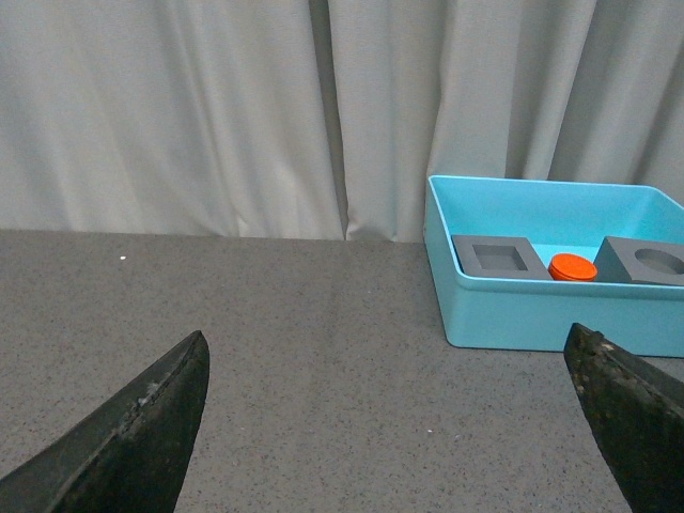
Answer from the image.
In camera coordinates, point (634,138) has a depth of 588 mm.
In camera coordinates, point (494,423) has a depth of 386 mm.
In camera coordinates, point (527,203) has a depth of 609 mm.
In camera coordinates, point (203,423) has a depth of 381 mm.
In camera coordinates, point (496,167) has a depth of 591 mm.
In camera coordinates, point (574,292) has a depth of 403 mm.
